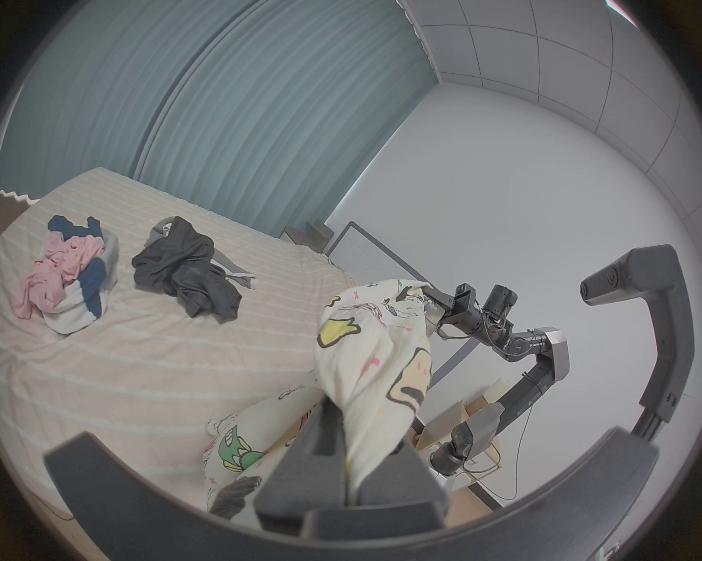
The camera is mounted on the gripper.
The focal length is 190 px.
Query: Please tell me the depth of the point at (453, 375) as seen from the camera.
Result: about 1.09 m
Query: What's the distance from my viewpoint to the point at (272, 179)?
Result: about 1.40 m
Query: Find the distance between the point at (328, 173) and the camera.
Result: about 1.69 m
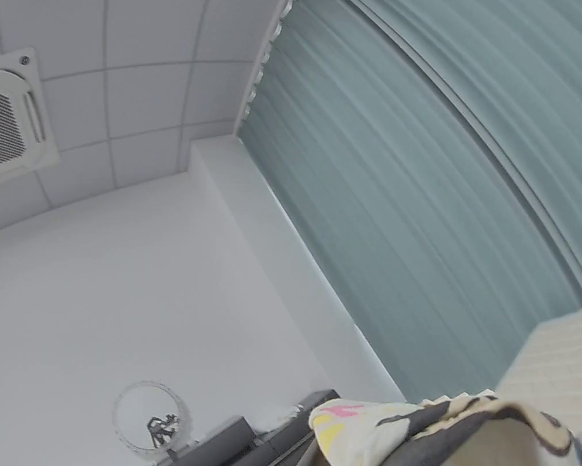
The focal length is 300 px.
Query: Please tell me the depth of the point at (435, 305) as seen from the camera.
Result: about 1.61 m
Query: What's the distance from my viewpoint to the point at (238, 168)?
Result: about 2.73 m
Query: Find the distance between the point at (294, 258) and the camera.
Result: about 2.44 m
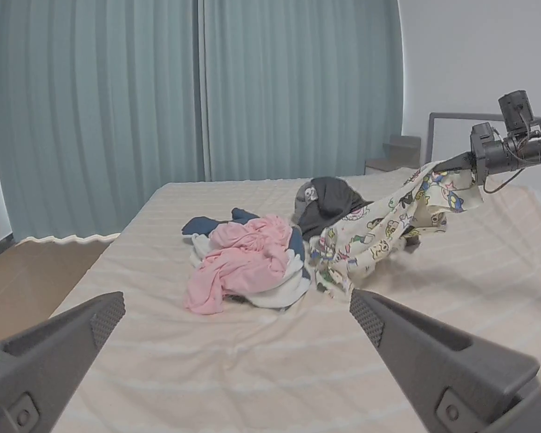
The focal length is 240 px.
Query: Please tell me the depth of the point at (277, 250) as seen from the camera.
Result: about 0.48 m
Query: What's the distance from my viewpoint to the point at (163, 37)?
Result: about 1.17 m
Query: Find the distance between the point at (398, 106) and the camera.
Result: about 1.89 m
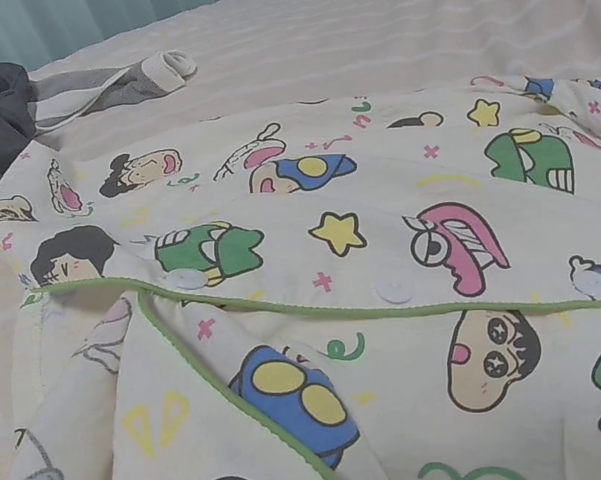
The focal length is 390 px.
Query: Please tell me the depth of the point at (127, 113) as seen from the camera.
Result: about 0.40 m
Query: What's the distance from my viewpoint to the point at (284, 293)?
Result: about 0.15 m
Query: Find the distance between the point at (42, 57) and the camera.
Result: about 1.08 m
